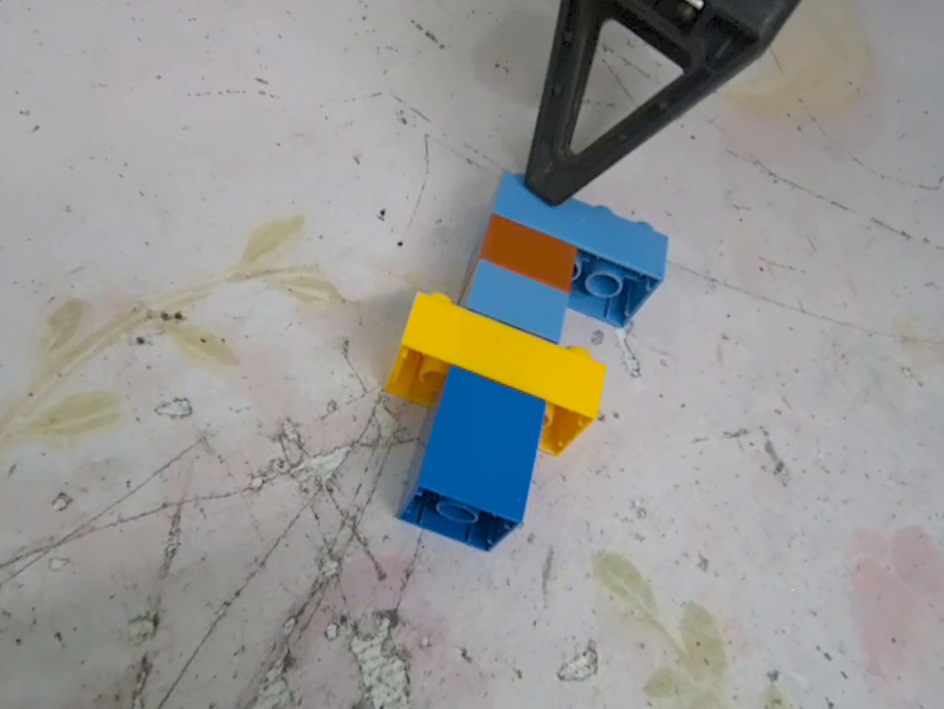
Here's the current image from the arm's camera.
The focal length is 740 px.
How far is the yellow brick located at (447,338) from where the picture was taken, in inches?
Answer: It's roughly 8.9 in from the lens.
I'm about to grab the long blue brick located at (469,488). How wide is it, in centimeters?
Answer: I'd say 3.3 cm.
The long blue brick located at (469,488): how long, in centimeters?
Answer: close to 4.9 cm
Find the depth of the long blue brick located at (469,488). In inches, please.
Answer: The camera is 8.2 in from the long blue brick located at (469,488).
